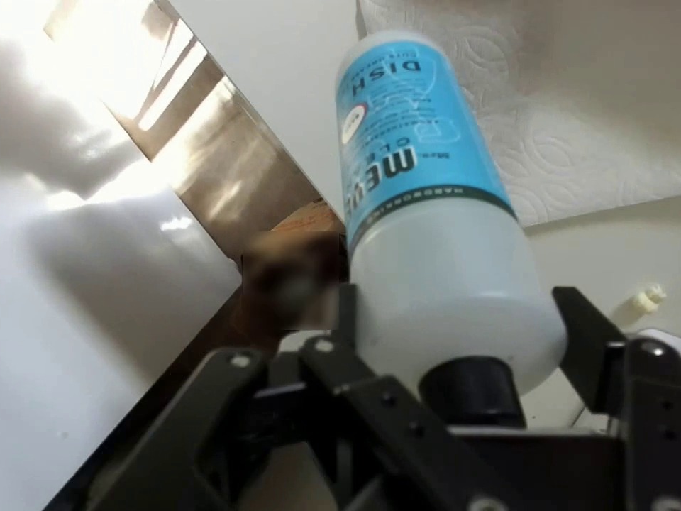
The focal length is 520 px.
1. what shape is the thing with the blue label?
It's roughly a cylinder with rounded ends.
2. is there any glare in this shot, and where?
Yes, there's bright glare at the upper left on the shiny surfaces.
3. Calculate the distance from the surface at (28,390) to the paper towel at (537,152). Use centimetres. Just the number.
73
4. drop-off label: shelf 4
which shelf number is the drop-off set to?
shelf 4
5. camera to the surface at (557,403) longer than camera to the surface at (311,189)? Write 1 for yes and 0 for no.
0
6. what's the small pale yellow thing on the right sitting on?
the white surface
7. What's nearer the camera in this picture, the paper towel at (537,152) or the surface at (551,351)?
surface at (551,351)
